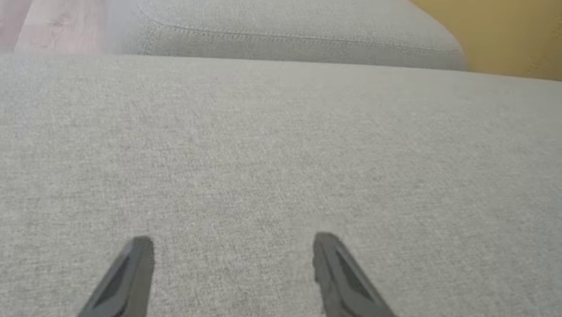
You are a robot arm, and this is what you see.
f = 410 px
(1) So how much further back is the spot at pixel (345, 117) than the spot at pixel (122, 213), then?
Solution: About 12.2 centimeters.
(2) Tell me the distance between the camera and the spot at pixel (494, 102).
Solution: About 39.3 centimeters.
(3) Find the depth of the spot at pixel (174, 8).
Solution: About 57.3 centimeters.
(4) If you stretched a string from the spot at pixel (122, 213) straight to the spot at pixel (494, 102), how long would it be?
Solution: About 34.3 centimeters.
(5) Give the depth of the spot at pixel (545, 90) relative to the camera.
Solution: About 47.5 centimeters.
